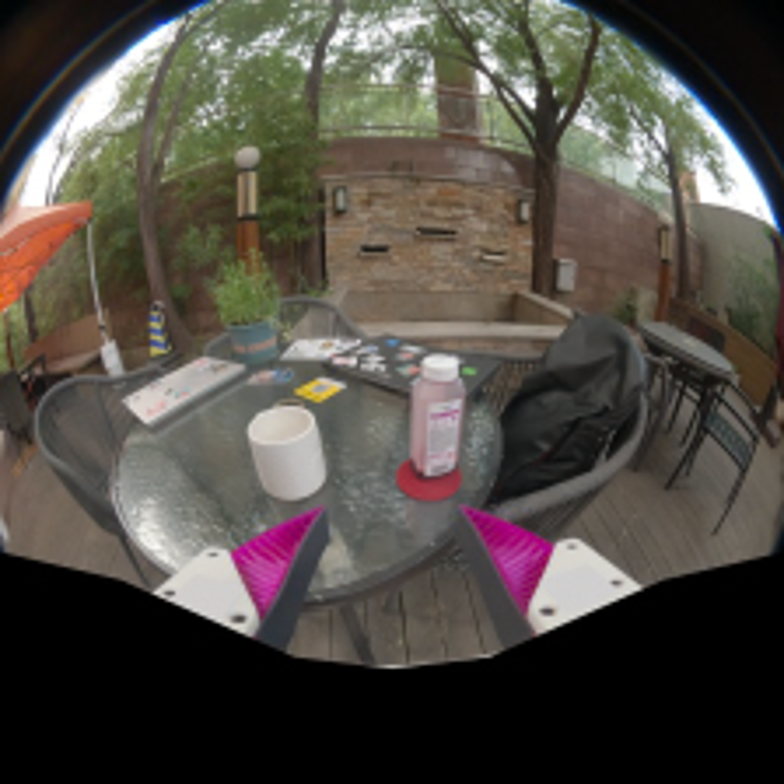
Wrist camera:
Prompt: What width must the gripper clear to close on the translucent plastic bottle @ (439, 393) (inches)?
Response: approximately 2.6 inches

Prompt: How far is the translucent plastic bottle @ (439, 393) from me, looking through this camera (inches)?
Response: approximately 14.0 inches

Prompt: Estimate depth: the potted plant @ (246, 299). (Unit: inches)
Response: approximately 27.3 inches

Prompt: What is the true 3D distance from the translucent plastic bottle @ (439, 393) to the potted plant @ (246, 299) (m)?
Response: approximately 0.595 metres

